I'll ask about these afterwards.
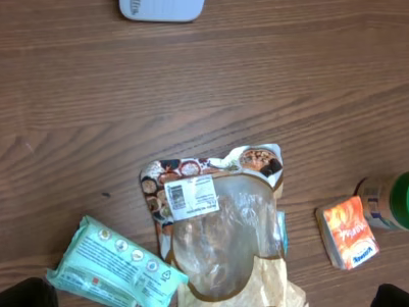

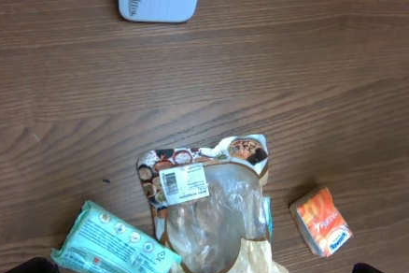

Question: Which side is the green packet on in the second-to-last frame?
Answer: left

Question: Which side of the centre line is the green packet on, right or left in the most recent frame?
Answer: left

